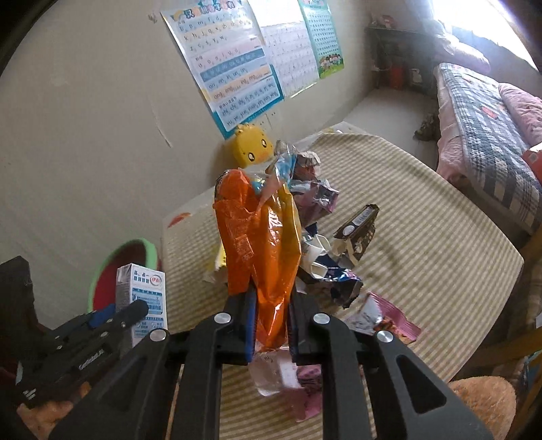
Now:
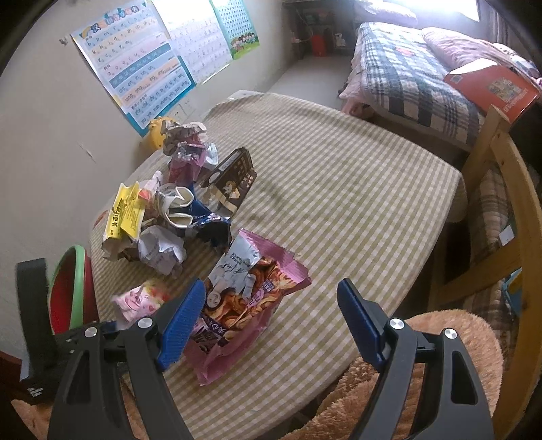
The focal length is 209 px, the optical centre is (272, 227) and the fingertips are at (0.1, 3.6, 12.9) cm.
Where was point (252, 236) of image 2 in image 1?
[378, 299]
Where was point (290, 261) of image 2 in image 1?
[403, 323]
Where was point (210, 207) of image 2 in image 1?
[334, 257]
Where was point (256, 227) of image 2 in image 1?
[373, 285]
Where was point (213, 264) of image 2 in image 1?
[331, 312]
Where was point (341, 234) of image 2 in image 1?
[438, 306]
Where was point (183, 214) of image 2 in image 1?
[317, 264]
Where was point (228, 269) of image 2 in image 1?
[359, 326]
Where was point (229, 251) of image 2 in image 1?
[362, 310]
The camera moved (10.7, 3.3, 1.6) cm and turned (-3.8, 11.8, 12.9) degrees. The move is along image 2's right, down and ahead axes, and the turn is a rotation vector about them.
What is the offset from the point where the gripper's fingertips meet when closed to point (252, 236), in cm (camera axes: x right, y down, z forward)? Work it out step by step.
Same point in image 1: (378, 299)
Lens distortion: too large to triangulate
Estimated depth ≈ 18.4 cm
Right of the camera = (x − centre x) × depth ÷ focal length = (252 − 272) × 18.4 ÷ 209 = -1.8 cm
Down from the camera = (y − centre y) × depth ÷ focal length = (236 − 227) × 18.4 ÷ 209 = 0.8 cm
From the fingertips = (right, down, depth) − fingertips = (-1.8, 0.8, 18.4) − (0.1, 3.6, 12.9) = (-1.9, -2.8, 5.5) cm
Between the fingers? no
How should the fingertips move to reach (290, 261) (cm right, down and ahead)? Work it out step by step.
Same point in image 1: (403, 323)
Lens distortion: too large to triangulate
Estimated depth ≈ 17.3 cm
Right of the camera = (x − centre x) × depth ÷ focal length = (290 − 272) × 17.3 ÷ 209 = 1.5 cm
Down from the camera = (y − centre y) × depth ÷ focal length = (261 − 227) × 17.3 ÷ 209 = 2.8 cm
From the fingertips = (right, down, depth) − fingertips = (1.5, 2.8, 17.3) − (0.1, 3.6, 12.9) = (1.4, -0.8, 4.4) cm
Between the fingers? no
